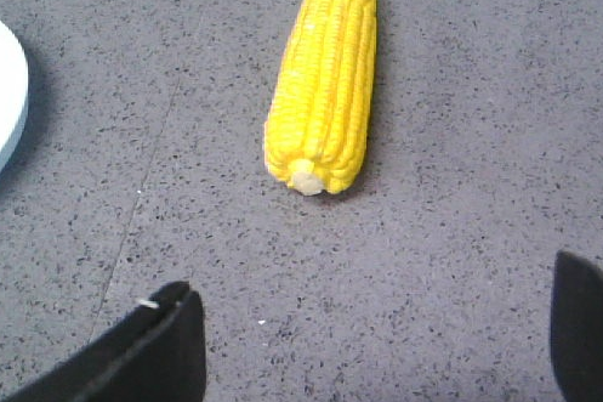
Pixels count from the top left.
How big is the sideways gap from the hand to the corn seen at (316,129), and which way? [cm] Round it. 3 cm left.
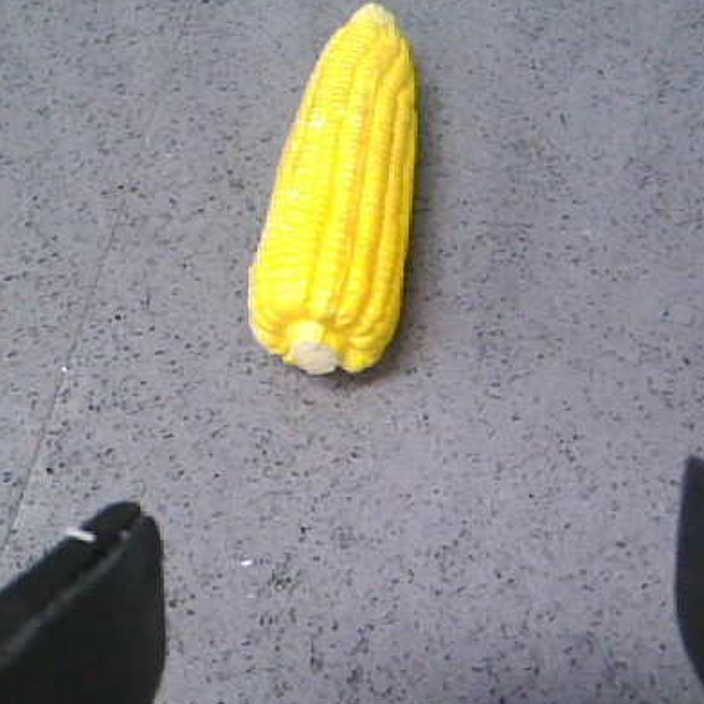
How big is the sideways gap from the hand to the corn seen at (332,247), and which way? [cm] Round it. 3 cm left.
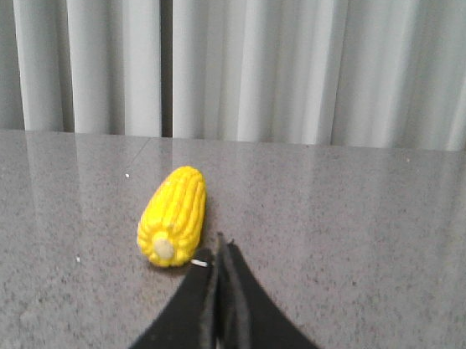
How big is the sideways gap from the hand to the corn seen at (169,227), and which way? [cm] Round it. 4 cm left.
